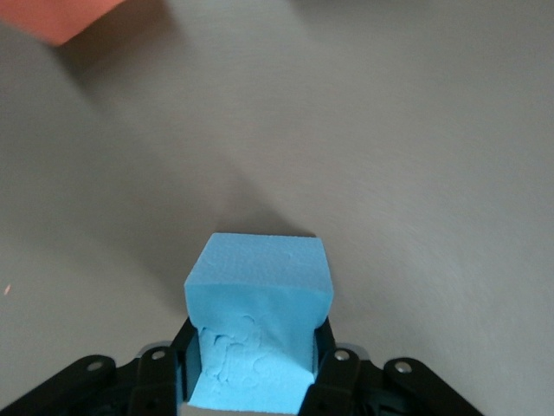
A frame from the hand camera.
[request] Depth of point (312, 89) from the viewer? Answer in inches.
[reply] The depth is 6.7 in.
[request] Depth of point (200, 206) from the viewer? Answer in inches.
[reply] The depth is 7.2 in.
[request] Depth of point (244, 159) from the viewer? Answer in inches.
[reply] The depth is 7.0 in.
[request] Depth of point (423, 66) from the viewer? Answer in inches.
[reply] The depth is 6.7 in.
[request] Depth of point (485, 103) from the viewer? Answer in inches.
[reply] The depth is 6.9 in.
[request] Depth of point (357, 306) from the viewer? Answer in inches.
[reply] The depth is 7.8 in.
